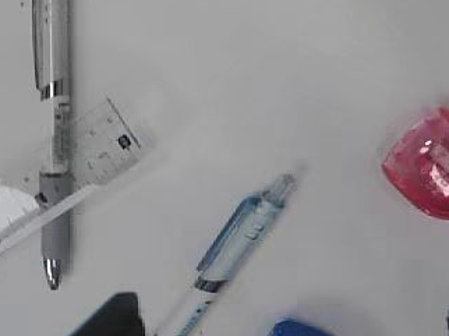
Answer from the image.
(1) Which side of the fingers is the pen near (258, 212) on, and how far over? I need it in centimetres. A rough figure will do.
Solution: Left: 1 cm
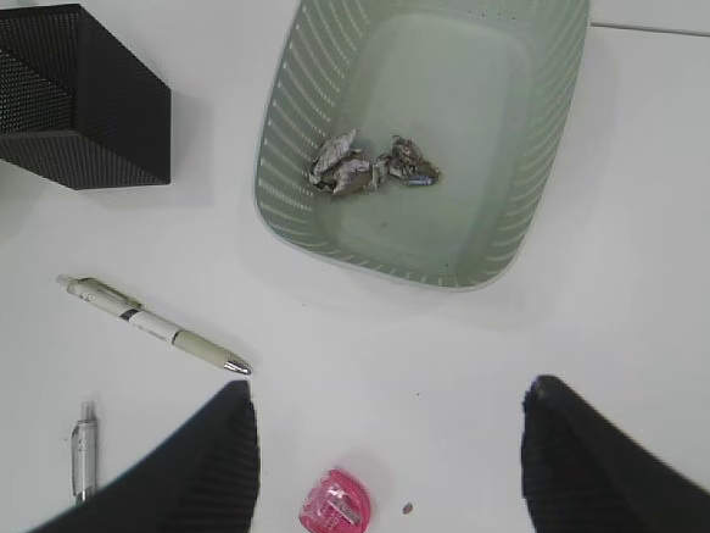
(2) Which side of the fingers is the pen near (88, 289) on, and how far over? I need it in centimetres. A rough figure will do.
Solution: Left: 20 cm
